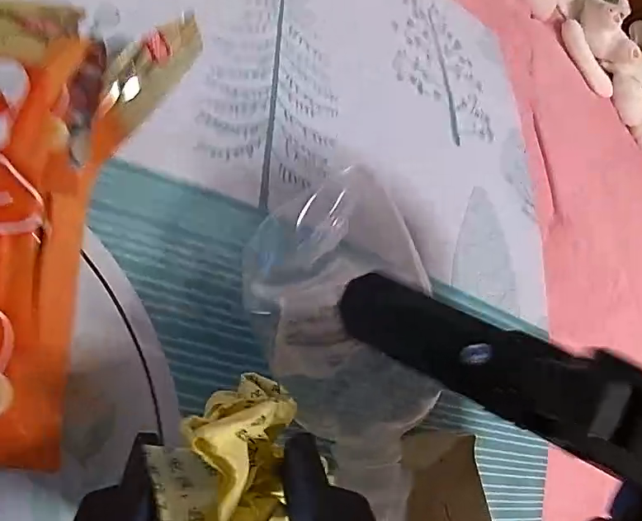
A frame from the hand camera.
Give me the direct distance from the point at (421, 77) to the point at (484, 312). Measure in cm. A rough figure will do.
13 centimetres
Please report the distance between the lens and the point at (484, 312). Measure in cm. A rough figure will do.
24 centimetres
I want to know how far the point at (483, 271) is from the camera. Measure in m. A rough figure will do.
0.25 metres
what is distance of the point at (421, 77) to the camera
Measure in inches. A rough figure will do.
11 inches
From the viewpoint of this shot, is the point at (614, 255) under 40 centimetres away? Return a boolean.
false
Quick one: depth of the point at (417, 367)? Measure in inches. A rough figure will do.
4 inches
